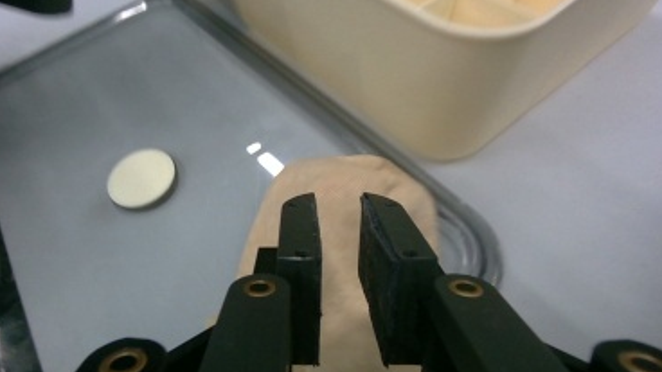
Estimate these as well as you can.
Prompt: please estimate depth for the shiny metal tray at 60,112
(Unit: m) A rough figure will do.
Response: Approximately 0.24 m.

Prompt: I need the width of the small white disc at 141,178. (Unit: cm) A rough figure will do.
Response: Roughly 4 cm.

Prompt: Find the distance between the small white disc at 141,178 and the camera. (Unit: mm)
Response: The depth is 195 mm.

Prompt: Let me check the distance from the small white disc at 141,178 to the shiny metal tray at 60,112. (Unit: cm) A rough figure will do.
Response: Approximately 9 cm.

